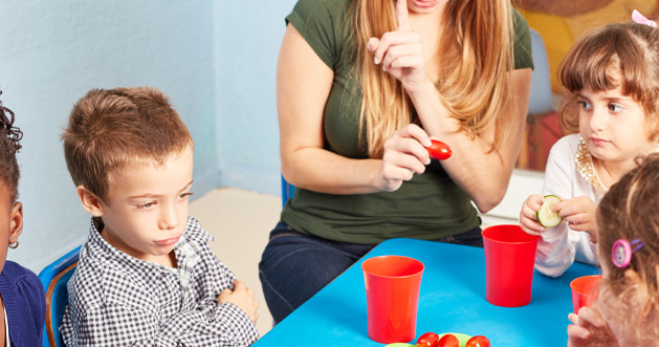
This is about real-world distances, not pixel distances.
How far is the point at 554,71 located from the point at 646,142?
6.17 feet

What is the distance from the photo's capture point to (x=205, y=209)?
382 cm

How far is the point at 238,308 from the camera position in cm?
150

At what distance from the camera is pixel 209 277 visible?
1.57 m

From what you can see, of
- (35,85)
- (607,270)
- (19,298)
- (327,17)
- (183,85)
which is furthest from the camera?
(183,85)

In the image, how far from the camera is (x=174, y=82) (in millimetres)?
3641

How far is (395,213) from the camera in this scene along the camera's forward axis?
6.25 ft

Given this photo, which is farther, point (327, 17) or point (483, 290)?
point (327, 17)

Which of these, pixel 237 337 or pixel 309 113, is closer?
pixel 237 337

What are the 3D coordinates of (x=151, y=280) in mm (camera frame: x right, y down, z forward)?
(-276, 166, 1442)

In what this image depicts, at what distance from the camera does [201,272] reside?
5.14 feet

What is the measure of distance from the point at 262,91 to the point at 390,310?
2.67 meters

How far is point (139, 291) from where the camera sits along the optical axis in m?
1.40

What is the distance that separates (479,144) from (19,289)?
95cm

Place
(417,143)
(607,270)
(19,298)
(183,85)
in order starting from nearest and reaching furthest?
(607,270), (19,298), (417,143), (183,85)

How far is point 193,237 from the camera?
1.58 m

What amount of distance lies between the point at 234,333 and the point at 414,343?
0.32 m

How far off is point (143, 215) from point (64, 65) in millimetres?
1795

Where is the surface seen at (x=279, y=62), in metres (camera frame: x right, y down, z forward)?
(-0.11, -0.24, 1.95)

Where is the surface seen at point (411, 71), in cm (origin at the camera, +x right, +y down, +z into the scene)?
(16, -19, 175)

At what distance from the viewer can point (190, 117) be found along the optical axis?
12.4ft

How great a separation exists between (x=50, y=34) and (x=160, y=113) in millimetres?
1675

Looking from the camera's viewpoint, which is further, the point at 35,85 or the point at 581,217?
the point at 35,85
